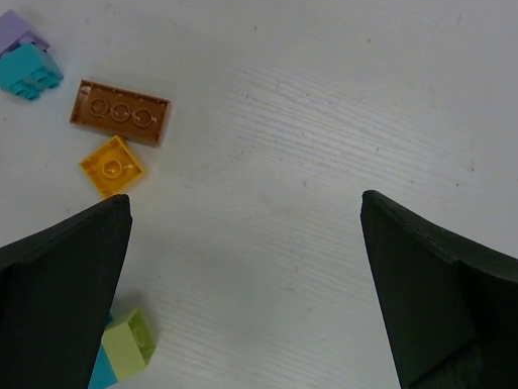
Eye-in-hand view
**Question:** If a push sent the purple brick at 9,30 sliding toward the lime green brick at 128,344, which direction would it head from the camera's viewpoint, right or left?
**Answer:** right

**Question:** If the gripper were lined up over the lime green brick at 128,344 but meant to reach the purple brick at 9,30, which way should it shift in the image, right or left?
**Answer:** left

